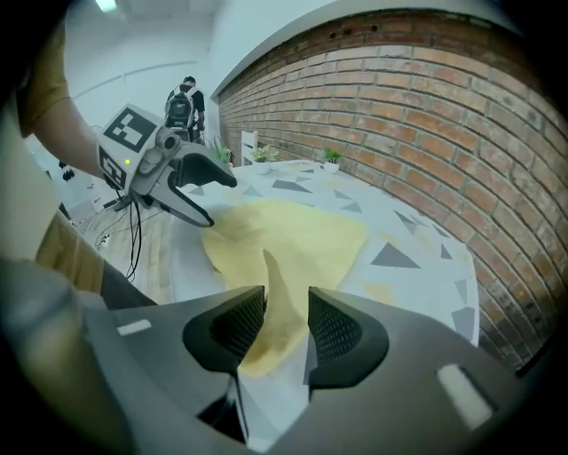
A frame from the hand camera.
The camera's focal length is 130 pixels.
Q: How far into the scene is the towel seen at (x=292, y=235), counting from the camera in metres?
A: Somewhere near 0.221 m.
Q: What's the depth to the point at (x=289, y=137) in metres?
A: The camera is 0.716 m from the point at (x=289, y=137).
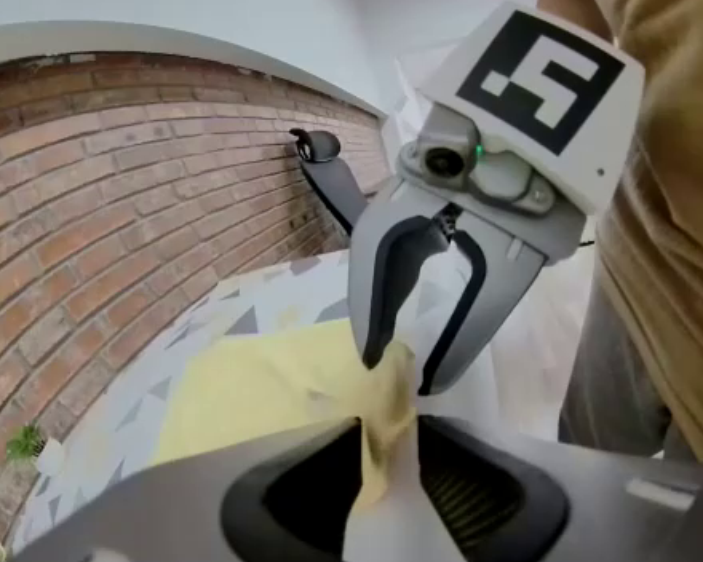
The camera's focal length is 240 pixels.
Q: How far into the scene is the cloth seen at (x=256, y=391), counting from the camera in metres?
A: Somewhere near 0.213 m.
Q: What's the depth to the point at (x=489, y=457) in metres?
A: The camera is 0.044 m from the point at (x=489, y=457).
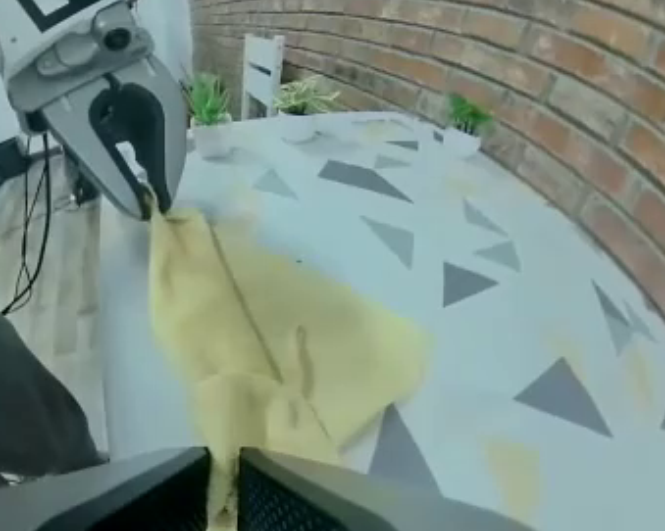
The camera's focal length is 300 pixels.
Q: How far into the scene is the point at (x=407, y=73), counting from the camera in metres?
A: Somewhere near 0.615 m.
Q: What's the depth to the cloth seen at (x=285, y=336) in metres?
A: The camera is 0.188 m from the cloth seen at (x=285, y=336).
